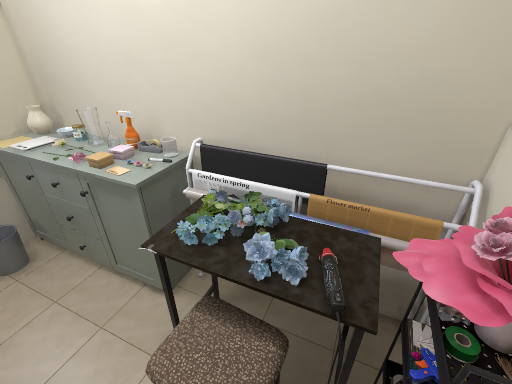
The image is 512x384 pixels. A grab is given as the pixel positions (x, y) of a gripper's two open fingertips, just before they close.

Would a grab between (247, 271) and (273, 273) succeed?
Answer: Yes

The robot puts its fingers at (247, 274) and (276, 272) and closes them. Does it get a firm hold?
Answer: Yes

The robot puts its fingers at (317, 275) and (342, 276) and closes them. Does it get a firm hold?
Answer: Yes

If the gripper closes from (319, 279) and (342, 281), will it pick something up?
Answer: Yes

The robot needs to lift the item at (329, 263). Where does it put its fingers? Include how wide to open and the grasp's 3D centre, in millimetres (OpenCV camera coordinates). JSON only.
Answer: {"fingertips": [[320, 283], [343, 286]], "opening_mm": 65, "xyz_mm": [224, 275, 764]}

